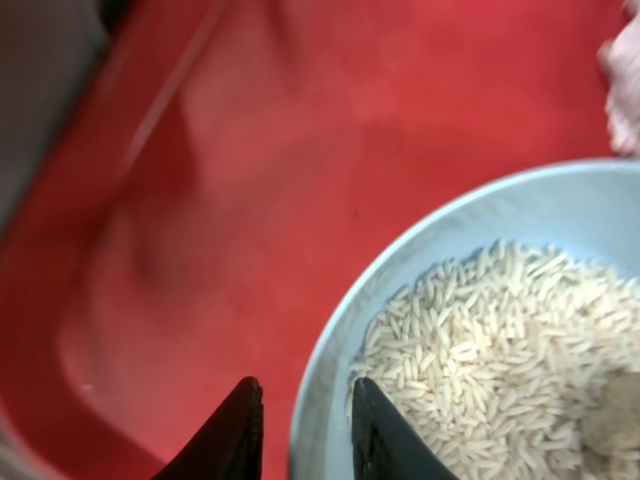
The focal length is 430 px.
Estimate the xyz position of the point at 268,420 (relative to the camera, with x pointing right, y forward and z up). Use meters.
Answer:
(-0.016, 0.132, -0.055)

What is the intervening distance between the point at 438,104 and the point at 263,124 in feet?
0.17

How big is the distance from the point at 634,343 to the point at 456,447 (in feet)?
0.18

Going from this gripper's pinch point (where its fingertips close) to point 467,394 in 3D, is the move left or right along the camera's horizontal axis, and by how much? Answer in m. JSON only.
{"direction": "right", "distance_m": 0.042}

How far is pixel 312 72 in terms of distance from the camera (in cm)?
13.2

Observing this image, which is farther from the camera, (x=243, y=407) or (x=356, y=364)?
(x=356, y=364)

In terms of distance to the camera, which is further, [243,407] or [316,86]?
[316,86]

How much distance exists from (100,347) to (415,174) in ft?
0.37

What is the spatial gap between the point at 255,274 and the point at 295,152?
0.04 metres

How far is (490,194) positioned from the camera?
0.318 ft

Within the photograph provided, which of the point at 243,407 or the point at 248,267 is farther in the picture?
the point at 248,267

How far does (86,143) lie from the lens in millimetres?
123

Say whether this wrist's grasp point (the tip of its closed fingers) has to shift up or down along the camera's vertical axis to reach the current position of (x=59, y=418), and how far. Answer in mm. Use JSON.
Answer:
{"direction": "down", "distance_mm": 20}

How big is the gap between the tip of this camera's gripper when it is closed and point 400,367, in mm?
35

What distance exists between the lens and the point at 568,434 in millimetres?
108

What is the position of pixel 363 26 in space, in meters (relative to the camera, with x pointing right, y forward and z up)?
(0.013, 0.131, 0.065)

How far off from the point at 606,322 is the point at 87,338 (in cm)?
15.1

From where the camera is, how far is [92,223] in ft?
0.44

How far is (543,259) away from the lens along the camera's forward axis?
12.0 centimetres

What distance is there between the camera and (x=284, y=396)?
13.2cm

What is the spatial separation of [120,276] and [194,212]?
31 mm

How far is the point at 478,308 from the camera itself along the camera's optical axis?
0.12 m

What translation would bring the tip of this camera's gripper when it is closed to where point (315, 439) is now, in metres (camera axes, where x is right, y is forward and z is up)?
(0.002, 0.006, -0.012)

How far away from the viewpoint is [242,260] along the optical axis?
132 mm

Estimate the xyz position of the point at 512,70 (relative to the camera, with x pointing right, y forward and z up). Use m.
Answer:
(0.057, 0.130, 0.051)
